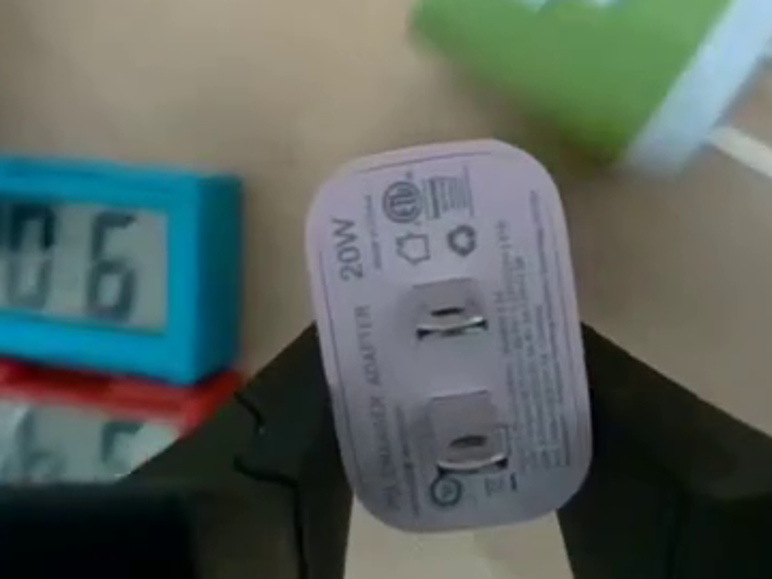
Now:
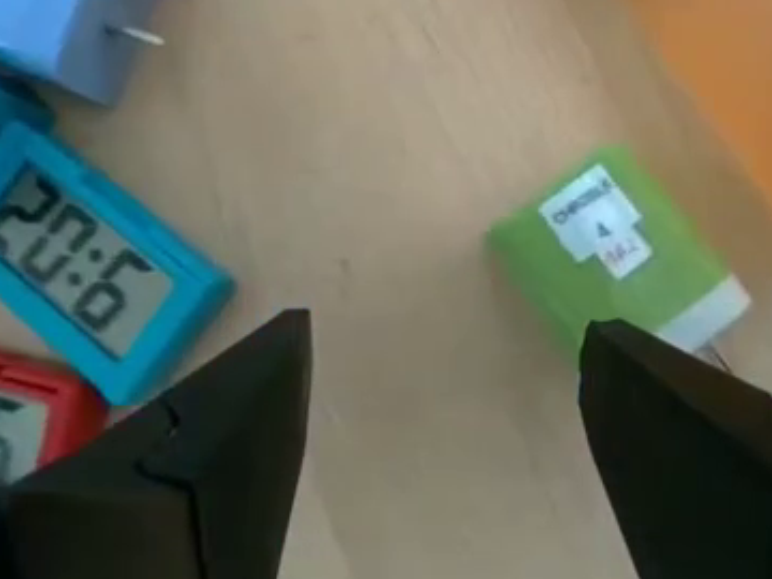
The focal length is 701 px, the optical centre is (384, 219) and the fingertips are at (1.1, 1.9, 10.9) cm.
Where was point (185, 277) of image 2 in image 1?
[170, 199]
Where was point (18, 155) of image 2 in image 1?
out of view
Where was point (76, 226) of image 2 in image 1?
[34, 224]
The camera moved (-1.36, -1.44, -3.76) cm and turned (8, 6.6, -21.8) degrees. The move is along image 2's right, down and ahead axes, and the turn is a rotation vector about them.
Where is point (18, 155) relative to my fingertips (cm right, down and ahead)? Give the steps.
In image 1: out of view, so can't triangulate
Depth by eye ≈ 15.2 cm
Right of the camera = (x - centre x) × depth / focal length = (18 - 384) × 15.2 / 701 = -7.9 cm
Down from the camera = (y - centre y) × depth / focal length = (155 - 219) × 15.2 / 701 = -1.4 cm
From the fingertips = (right, down, depth) - fingertips = (-7.9, -1.4, 15.2) - (1.1, 1.9, 10.9) = (-9.0, -3.3, 4.3) cm
Between the fingers? no
